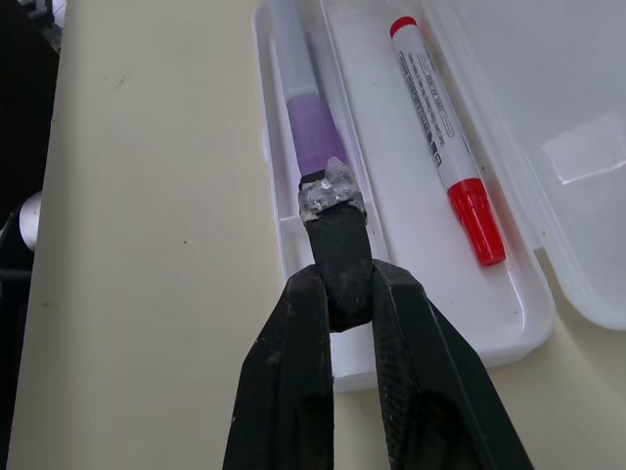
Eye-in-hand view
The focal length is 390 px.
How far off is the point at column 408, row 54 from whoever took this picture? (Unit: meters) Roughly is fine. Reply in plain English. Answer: Relative to the camera, the point at column 408, row 54 sits at a depth of 0.18 m.
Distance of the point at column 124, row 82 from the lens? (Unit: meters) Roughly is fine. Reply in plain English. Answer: From the viewpoint of this photo, the point at column 124, row 82 is 0.24 m away.
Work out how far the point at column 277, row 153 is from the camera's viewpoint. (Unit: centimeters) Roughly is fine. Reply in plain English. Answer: The range from the camera to the point at column 277, row 153 is 19 cm.
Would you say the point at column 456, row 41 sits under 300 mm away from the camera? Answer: yes
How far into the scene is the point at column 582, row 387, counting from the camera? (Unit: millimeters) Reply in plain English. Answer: The camera is separated from the point at column 582, row 387 by 133 mm.
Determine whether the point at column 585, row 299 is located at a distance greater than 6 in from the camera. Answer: no
